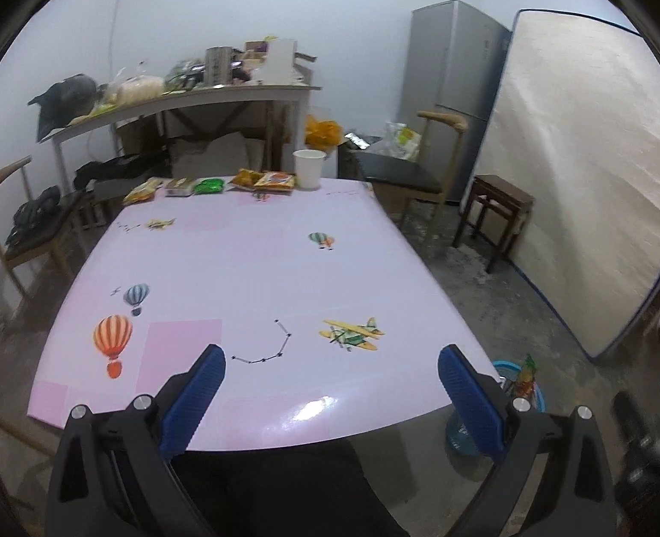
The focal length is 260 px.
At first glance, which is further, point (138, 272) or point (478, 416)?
point (138, 272)

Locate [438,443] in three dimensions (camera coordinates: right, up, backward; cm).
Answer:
(29.9, -47.5, -55.8)

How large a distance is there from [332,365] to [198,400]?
0.587 ft

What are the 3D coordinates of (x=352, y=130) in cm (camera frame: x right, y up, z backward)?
(17.8, 108.0, -185.6)

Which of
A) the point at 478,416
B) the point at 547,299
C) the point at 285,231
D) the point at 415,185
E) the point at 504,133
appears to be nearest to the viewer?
the point at 478,416

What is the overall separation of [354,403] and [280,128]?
5.823 feet

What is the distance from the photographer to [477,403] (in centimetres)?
7.0

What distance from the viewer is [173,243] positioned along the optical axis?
378 millimetres

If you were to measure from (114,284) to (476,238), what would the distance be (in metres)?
1.75

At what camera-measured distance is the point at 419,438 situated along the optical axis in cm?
57.2

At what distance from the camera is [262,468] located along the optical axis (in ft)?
0.56

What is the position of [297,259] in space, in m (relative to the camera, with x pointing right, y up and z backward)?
(-0.047, 0.013, -0.376)

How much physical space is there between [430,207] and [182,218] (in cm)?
167.8

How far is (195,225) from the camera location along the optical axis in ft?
1.40

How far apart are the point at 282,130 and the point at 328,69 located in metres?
0.67

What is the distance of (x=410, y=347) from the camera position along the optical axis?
0.27 m

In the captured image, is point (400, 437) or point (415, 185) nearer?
point (400, 437)

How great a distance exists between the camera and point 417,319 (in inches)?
11.98

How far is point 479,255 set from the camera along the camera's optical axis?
1340 millimetres

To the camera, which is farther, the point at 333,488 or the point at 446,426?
the point at 446,426

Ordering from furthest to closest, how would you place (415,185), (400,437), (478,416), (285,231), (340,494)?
(415,185), (400,437), (285,231), (340,494), (478,416)

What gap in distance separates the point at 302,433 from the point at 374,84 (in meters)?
2.26

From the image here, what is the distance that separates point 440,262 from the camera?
123.0 centimetres
